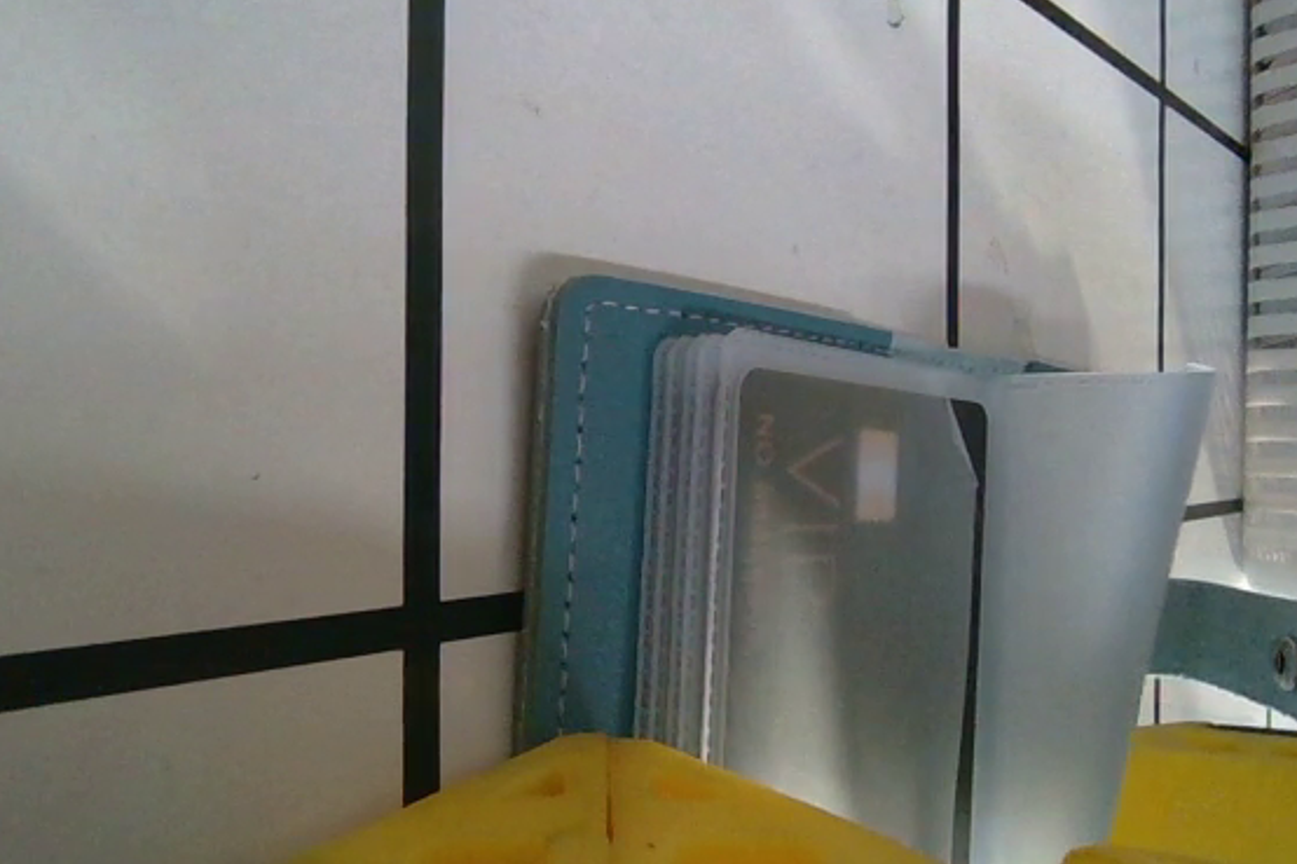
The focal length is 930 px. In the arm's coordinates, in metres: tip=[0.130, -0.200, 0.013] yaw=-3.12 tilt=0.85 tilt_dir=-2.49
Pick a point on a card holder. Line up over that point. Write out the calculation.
Card holder: pixel (593, 513)
Where the gripper would land: (561, 771)
Gap right in the picture ≈ -0.002 m
Gap up in the picture ≈ 0.028 m
Picture right, in the arm's axes = (cos(yaw), sin(yaw)) = (cos(-3.12), sin(-3.12)) = (-1.000, -0.022)
Picture up, in the arm's axes = (-sin(yaw), cos(yaw)) = (0.022, -1.000)
Move = gap right × picture right + gap up × picture up = -0.002 × (-1.000, -0.022) + 0.028 × (0.022, -1.000) = (0.003, -0.028) m
Target = tip + move = (0.130, -0.200) + (0.003, -0.028) = (0.133, -0.228) m
Distance to move = √(0.003² + (-0.028)²) = 0.028 m
Lined up before moving (within 0.02 m)? 0.028 ≥ 0.02, so no
